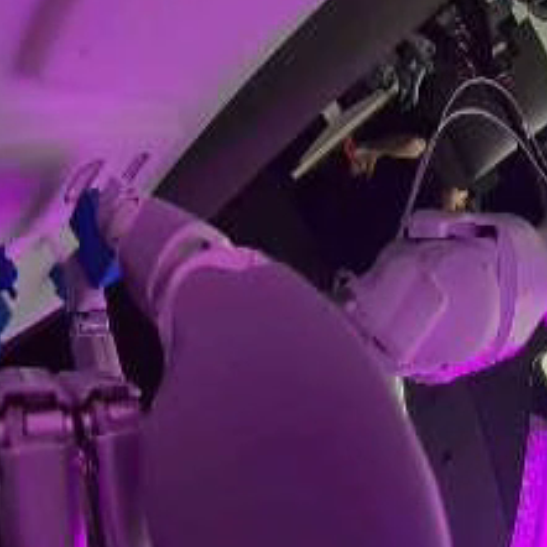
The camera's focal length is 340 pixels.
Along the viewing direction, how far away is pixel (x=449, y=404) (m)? Roughly 2.228 meters from the viewpoint.
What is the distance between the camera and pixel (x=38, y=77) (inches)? Roughly 2.7 inches from the viewpoint.
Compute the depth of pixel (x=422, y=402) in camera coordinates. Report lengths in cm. It's about 239.8 centimeters away.
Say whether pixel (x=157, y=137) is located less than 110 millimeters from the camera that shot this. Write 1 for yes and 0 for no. 0
